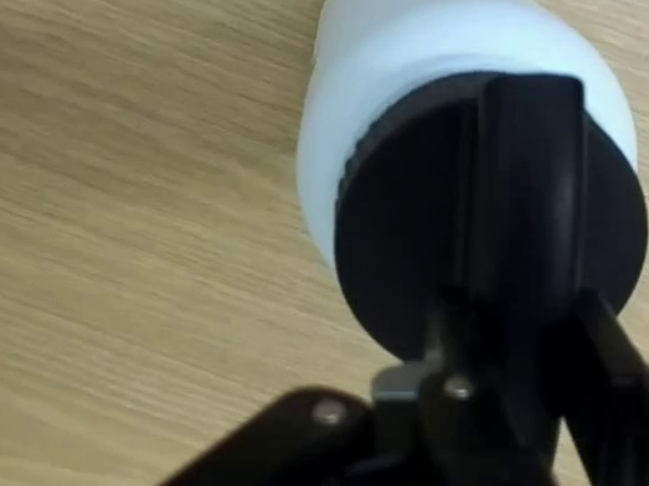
Is it the spot at pixel column 516, row 94 or the spot at pixel column 602, row 279 that's closer to the camera?
Answer: the spot at pixel column 516, row 94
Need to know if the spot at pixel column 449, row 325 is further from the camera than the spot at pixel column 55, row 414. Answer yes or no.
Answer: no
the depth at the spot at pixel column 406, row 124?
Answer: 18.9 cm
Say whether the spot at pixel column 1, row 423 is located less than 60 cm from the camera that shot this. Answer yes or no.
Answer: yes
Depth reading at the spot at pixel column 469, row 47?
Answer: 21.2 cm
I'm wondering how far the spot at pixel column 516, row 94 is from the spot at pixel column 406, row 124.
Answer: 3.9 cm
I'm wondering how far the spot at pixel column 55, row 414 is from the spot at pixel column 602, row 279.
Answer: 37.4 cm
